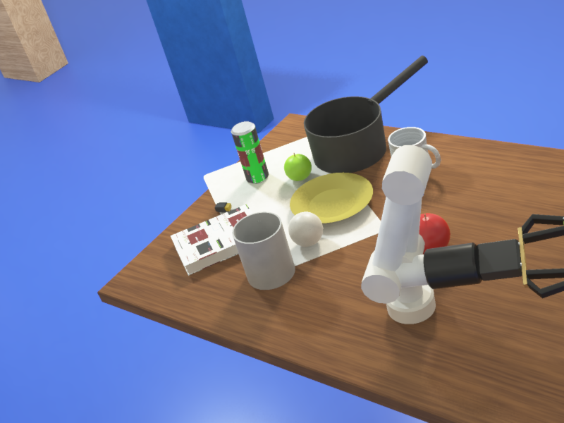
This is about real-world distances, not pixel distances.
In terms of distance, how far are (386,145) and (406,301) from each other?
547mm

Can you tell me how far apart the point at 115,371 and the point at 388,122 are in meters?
1.460

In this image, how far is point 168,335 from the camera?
2.339m

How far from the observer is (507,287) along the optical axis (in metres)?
1.268

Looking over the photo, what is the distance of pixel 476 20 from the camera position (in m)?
3.600

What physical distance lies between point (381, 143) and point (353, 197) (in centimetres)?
15.9

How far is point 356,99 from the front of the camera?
67.61 inches

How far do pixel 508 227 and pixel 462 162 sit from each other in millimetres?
238

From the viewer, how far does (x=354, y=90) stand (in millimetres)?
3325

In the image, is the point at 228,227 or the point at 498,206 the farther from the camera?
the point at 228,227

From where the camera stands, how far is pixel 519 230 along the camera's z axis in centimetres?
114.1

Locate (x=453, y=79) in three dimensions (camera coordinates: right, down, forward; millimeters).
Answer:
(717, -552, 3202)

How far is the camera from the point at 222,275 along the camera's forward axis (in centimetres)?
146.8

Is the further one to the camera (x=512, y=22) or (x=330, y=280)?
(x=512, y=22)

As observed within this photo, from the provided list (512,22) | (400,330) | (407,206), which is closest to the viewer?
(407,206)

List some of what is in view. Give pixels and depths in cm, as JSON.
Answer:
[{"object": "ball", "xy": [305, 229], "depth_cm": 143.3}, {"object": "plug", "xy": [223, 206], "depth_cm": 162.9}]

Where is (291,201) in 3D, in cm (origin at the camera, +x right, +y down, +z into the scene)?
(2.0, -2.1, 157.9)

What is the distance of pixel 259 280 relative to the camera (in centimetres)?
139.4
